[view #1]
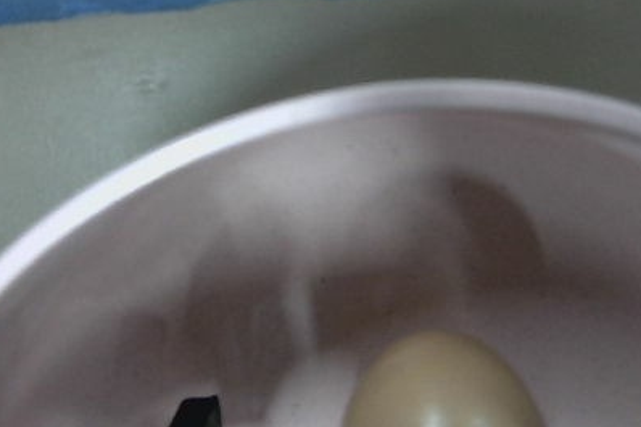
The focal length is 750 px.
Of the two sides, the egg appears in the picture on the right.
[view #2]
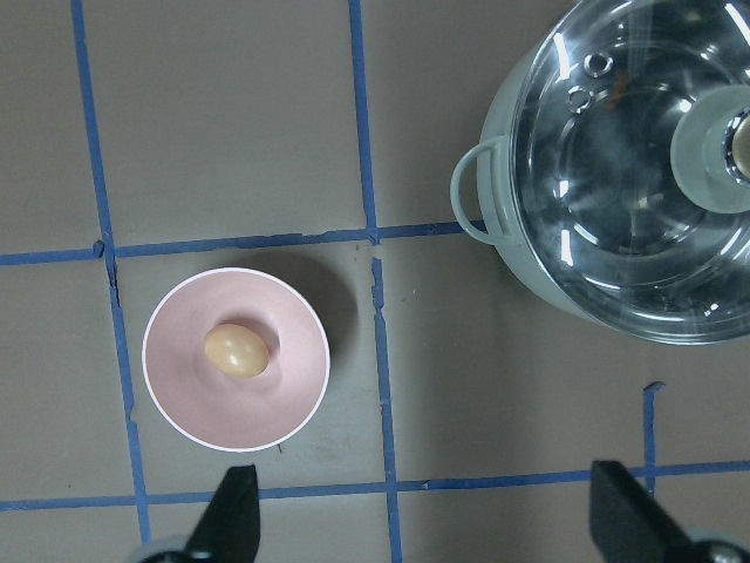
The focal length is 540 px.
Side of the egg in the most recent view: left.
